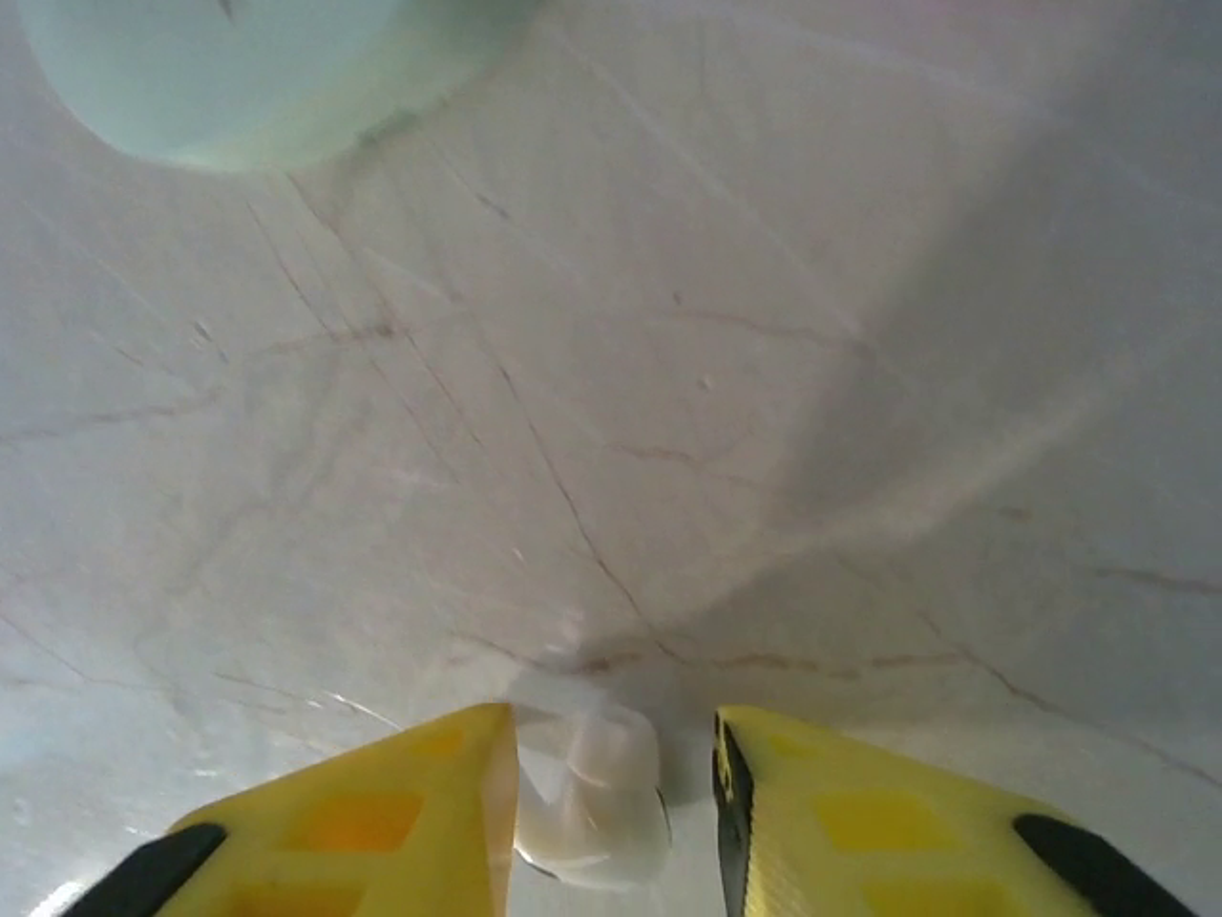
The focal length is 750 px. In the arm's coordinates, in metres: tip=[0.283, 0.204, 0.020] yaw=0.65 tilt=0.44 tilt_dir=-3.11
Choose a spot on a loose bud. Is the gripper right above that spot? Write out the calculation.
Loose bud: at (589, 799)
Spot straight below the gripper: (636, 709)
Gap right in the picture ~ -0.005 m
Gap up in the picture ~ -0.011 m
Picture right, in the arm's axes = (cos(yaw), sin(yaw)) = (cos(0.65), sin(0.65)) = (0.796, 0.605)
Picture up, in the arm's axes = (-sin(yaw), cos(yaw)) = (-0.605, 0.796)
Move = gap right * picture right + gap up * picture up = -0.005 * (0.796, 0.605) + (-0.011) * (-0.605, 0.796) = (0.003, -0.012) m
Goal = tip + move = (0.283, 0.204) + (0.003, -0.012) = (0.286, 0.192) m
Length of the move = sqrt(0.003**2 + (-0.012)**2) = 0.012 m
Lined up (within 0.02 m)? 0.012 < 0.02, so yes
